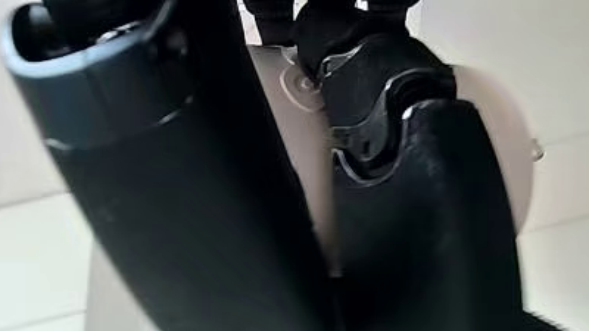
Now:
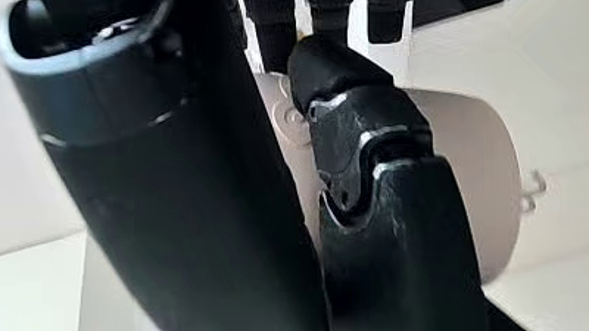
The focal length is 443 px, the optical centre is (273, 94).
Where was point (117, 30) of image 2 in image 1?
on the gripper
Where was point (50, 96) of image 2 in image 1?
on the gripper
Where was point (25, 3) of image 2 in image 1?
on the gripper
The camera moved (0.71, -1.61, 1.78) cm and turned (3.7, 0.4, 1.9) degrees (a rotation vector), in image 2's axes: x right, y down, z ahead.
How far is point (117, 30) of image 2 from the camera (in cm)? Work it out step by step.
Match in image 1: it moves with the camera, so can't triangulate
Depth by eye ≈ 5.8 cm
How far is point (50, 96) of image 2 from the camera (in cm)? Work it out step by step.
Match in image 1: it moves with the camera, so can't triangulate
Depth by eye ≈ 5.8 cm
